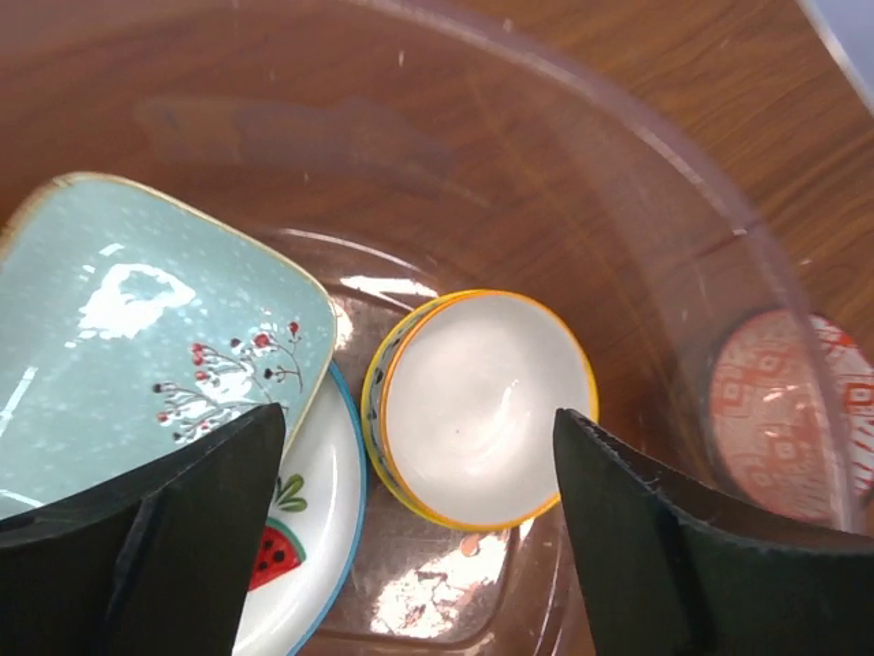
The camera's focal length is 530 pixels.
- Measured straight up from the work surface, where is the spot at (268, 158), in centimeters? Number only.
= 5.3
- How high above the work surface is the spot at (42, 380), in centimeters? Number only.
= 6.8
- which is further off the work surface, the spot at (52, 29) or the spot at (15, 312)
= spot at (15, 312)
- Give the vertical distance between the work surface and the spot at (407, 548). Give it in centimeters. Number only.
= 0.0
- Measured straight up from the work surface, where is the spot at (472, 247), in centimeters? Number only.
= 0.0
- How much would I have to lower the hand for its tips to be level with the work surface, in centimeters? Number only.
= 16.9
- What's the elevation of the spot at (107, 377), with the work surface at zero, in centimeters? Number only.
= 6.6
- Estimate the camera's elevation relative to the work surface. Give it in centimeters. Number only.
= 31.7
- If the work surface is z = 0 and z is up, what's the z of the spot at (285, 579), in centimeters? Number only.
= 4.3
